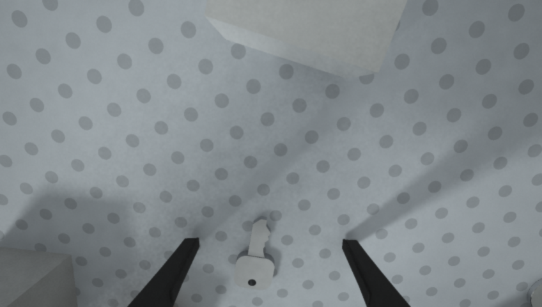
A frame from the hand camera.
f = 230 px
Q: i need the depth for the key at (255, 259)
Answer in cm.
A: The depth of the key at (255, 259) is 10.6 centimetres.
Q: i need the depth for the point at (408, 187)
Answer in cm.
A: The depth of the point at (408, 187) is 10.0 centimetres.
Q: i need the depth for the point at (349, 226)
Answer in cm.
A: The depth of the point at (349, 226) is 10.5 centimetres.
Q: i need the depth for the point at (248, 203)
Answer in cm.
A: The depth of the point at (248, 203) is 10.3 centimetres.
Q: i need the depth for the point at (433, 258)
Answer in cm.
A: The depth of the point at (433, 258) is 10.9 centimetres.
Q: i need the depth for the point at (236, 111)
Answer in cm.
A: The depth of the point at (236, 111) is 9.2 centimetres.
Q: How far is the point at (487, 137) from me, looking through this camera? Answer in cm.
A: The depth at the point at (487, 137) is 9.4 centimetres.
